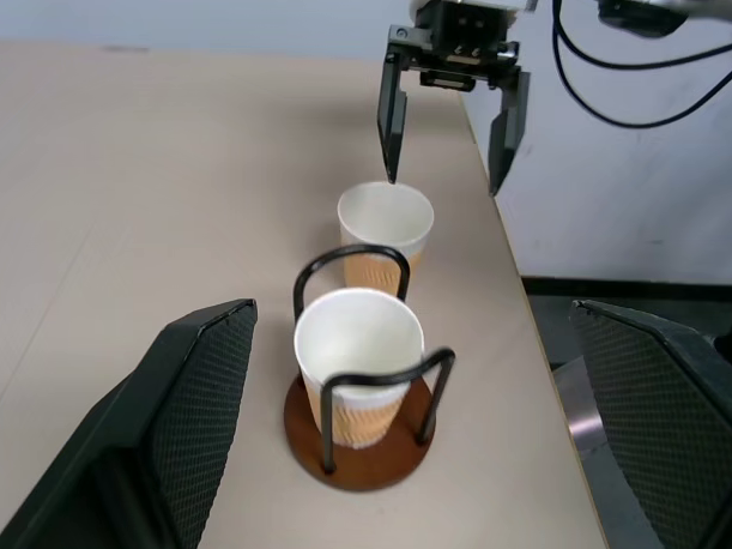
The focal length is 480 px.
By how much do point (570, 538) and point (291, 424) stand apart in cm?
18.8

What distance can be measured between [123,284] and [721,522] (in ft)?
1.34

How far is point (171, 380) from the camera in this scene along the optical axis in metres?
0.07

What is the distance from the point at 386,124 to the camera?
0.952 feet

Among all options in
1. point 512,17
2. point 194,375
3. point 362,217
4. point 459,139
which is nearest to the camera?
point 194,375

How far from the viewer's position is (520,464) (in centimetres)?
31.3

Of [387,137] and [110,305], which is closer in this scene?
[387,137]

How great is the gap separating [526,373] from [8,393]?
0.37 metres

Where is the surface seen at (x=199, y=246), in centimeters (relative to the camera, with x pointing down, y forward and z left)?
(-2.5, 41.7, 14.7)

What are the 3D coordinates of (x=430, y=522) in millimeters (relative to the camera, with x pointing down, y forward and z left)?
(152, 286, -40)

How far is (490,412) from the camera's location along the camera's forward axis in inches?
13.21

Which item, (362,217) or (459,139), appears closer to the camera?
(362,217)

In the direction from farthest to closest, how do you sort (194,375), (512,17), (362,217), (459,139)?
(459,139)
(362,217)
(512,17)
(194,375)

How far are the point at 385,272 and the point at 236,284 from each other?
126 millimetres

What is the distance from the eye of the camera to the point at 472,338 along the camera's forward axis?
37.6cm

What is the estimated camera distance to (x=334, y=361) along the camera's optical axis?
0.30 meters

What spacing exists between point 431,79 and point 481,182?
8.33 inches

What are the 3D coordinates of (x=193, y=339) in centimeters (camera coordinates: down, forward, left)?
(1.0, 7.3, 2.7)

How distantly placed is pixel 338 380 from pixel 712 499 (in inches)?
6.60

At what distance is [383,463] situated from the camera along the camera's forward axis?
0.30 m

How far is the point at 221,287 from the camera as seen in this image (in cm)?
38.9

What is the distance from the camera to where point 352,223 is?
357mm

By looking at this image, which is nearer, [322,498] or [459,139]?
[322,498]
